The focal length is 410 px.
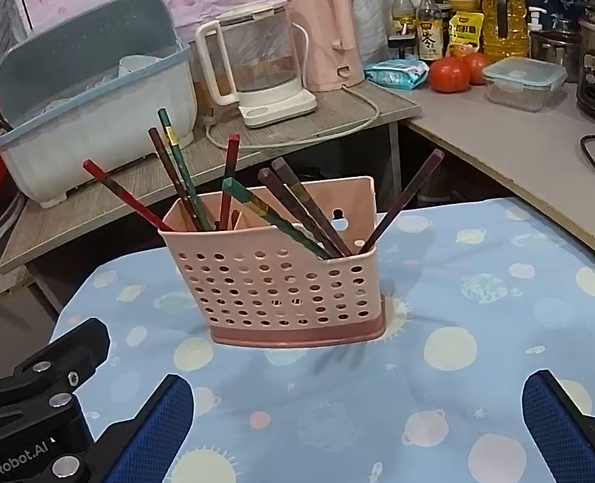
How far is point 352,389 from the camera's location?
0.342 meters

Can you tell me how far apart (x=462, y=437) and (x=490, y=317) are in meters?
0.135

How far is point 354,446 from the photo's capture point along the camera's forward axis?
0.974ft

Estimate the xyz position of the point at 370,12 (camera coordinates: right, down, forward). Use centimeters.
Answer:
(17.1, -61.2, 95.6)

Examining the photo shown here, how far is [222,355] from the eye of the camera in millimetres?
406

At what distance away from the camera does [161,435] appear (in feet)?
0.267

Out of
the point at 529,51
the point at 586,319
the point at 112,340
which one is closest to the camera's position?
the point at 586,319

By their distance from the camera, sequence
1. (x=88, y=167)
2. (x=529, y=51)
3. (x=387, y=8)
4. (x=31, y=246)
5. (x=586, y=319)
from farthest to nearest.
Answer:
(x=387, y=8)
(x=529, y=51)
(x=31, y=246)
(x=586, y=319)
(x=88, y=167)

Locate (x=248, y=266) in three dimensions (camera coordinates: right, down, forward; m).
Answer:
(-0.041, 0.021, 0.344)

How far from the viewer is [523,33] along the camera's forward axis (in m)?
0.745

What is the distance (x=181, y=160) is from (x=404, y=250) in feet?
0.900

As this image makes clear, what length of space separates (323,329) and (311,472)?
139 mm

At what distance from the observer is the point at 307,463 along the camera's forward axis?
0.966ft

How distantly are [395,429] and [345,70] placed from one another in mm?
724

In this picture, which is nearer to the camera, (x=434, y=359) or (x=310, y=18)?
(x=434, y=359)

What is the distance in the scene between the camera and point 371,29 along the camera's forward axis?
3.209 ft

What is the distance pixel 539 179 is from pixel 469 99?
0.327 m

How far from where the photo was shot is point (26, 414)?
87 mm

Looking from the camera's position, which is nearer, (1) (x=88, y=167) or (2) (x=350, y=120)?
(1) (x=88, y=167)

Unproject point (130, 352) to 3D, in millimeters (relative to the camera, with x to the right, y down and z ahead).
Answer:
(-197, 124, 434)

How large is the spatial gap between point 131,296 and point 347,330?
0.305m

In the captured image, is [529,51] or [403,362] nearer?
[403,362]

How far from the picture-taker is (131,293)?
52.1 centimetres
